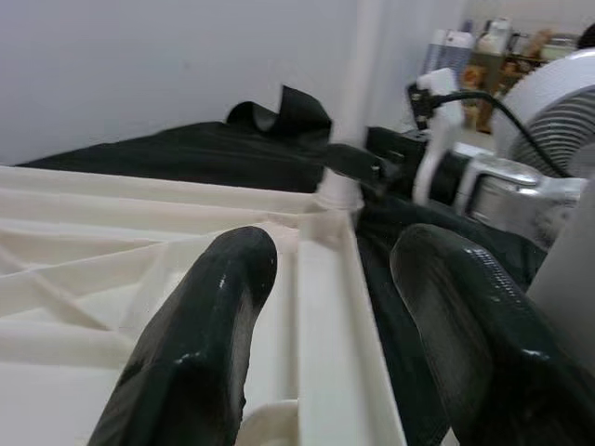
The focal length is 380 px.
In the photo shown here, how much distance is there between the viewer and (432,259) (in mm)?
79

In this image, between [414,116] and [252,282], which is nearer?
[252,282]

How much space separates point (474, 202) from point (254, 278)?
25.3 centimetres

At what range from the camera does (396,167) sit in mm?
305

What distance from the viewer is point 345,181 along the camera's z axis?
343 mm

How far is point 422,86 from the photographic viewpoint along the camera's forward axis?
0.272 metres

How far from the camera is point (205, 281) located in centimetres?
6.9

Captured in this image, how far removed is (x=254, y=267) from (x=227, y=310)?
0.063ft

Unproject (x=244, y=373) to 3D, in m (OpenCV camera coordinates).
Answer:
(-0.011, 0.031, 0.079)

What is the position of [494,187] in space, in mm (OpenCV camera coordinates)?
(145, -28, 278)

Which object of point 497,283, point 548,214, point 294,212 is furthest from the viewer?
point 294,212

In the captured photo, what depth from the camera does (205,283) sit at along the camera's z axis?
0.068m

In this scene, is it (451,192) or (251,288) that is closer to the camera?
(251,288)

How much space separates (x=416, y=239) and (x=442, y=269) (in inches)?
0.57

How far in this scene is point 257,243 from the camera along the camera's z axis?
9.0 centimetres

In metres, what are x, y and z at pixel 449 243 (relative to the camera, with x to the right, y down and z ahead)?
(0.031, 0.004, 0.078)

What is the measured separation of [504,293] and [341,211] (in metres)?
0.294

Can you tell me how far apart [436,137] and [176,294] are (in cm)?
26.1

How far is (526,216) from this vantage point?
0.277m

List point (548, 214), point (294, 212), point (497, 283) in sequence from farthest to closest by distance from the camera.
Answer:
point (294, 212) > point (548, 214) > point (497, 283)

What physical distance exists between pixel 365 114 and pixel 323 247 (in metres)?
0.127

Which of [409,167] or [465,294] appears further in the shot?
[409,167]

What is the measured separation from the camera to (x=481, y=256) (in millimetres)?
72
